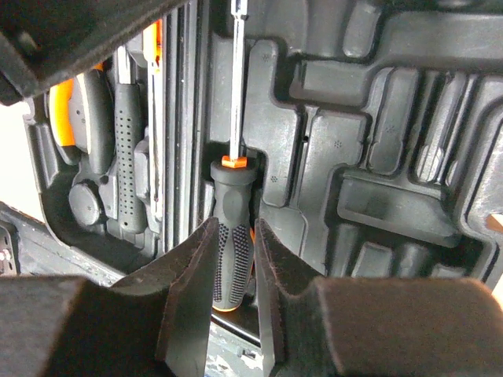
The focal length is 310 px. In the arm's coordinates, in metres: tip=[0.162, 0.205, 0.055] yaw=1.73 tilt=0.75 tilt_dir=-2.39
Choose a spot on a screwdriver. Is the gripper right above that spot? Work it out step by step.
Screwdriver: at (233, 173)
Spot straight below the gripper: (259, 210)
Offset right in the image ≈ -0.007 m
Offset up in the image ≈ 0.023 m
Image right, in the arm's axes = (cos(yaw), sin(yaw)) = (cos(1.73), sin(1.73)) = (-0.159, 0.987)
Image up, in the arm's axes = (-sin(yaw), cos(yaw)) = (-0.987, -0.159)
Move = offset right · image right + offset up · image up = -0.007 · (-0.159, 0.987) + 0.023 · (-0.987, -0.159) = (-0.022, -0.011) m
Target = tip + move = (0.162, 0.205) + (-0.022, -0.011) = (0.140, 0.194) m
Distance to move = √((-0.022)² + (-0.011)²) = 0.025 m
Lined up (within 0.02 m)? 0.025 ≥ 0.02, so no
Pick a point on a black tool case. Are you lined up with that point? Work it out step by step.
Black tool case: at (372, 135)
Spot straight below the gripper: (259, 210)
Offset right in the image ≈ 0.056 m
Offset up in the image ≈ 0.045 m
Image right, in the arm's axes = (cos(yaw), sin(yaw)) = (cos(1.73), sin(1.73)) = (-0.159, 0.987)
Image up, in the arm's axes = (-sin(yaw), cos(yaw)) = (-0.987, -0.159)
Move = offset right · image right + offset up · image up = 0.056 · (-0.159, 0.987) + 0.045 · (-0.987, -0.159) = (-0.053, 0.048) m
Target = tip + move = (0.162, 0.205) + (-0.053, 0.048) = (0.109, 0.253) m
Distance to move = √((-0.053)² + 0.048²) = 0.072 m
Lined up (within 0.02 m)? 0.072 ≥ 0.02, so no
